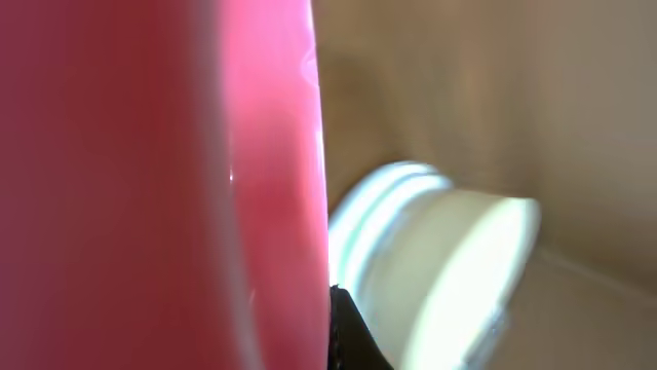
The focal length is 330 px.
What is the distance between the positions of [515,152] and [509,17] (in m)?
0.222

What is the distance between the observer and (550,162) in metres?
0.629

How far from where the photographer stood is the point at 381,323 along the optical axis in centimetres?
22.0

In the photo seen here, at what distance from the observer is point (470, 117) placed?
0.359 meters

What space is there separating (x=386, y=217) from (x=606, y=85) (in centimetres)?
39.8

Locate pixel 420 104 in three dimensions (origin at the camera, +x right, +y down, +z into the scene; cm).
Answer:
(7.9, -7.1, 28.7)

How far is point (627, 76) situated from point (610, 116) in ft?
0.255

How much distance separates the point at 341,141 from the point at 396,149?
0.070 m

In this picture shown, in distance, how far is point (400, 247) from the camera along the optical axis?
21.7 centimetres

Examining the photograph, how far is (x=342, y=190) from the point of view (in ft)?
0.849

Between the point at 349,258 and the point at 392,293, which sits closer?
the point at 392,293

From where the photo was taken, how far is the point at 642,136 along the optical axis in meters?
0.455

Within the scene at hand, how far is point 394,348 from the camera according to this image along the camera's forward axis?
21.0cm

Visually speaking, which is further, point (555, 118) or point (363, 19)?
point (555, 118)

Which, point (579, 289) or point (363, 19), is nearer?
point (363, 19)

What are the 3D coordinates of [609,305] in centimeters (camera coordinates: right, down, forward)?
(69.2, 29.5, 81.3)

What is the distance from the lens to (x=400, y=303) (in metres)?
0.206
